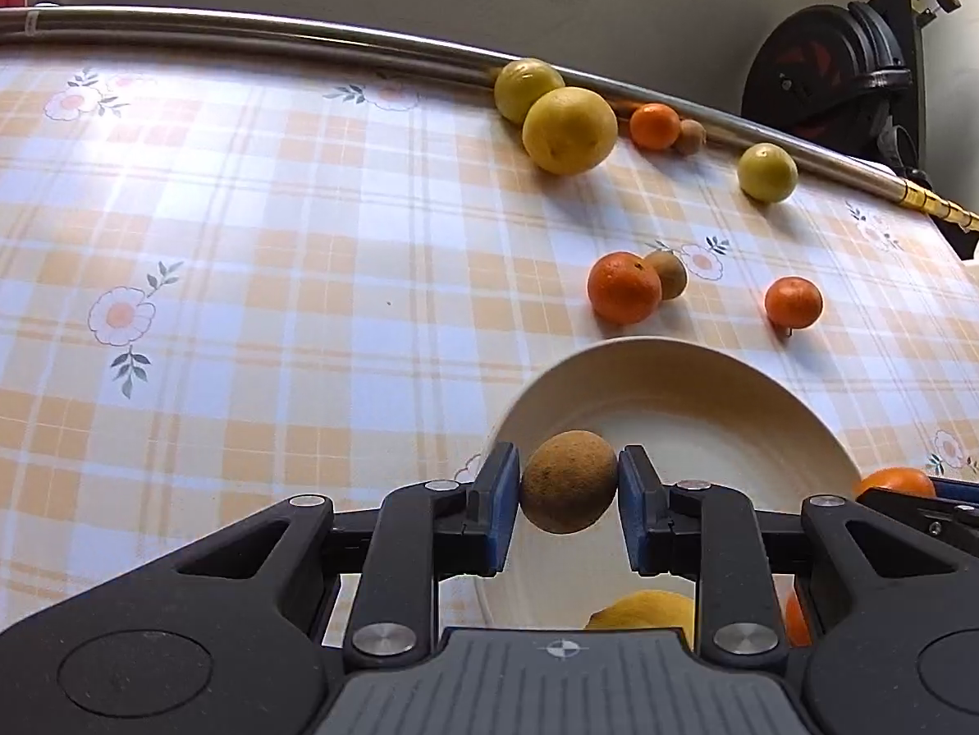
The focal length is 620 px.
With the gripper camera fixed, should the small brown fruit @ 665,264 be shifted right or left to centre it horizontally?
left
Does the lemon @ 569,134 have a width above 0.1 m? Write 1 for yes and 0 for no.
0
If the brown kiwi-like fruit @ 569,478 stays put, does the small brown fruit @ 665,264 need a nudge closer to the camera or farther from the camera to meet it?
closer
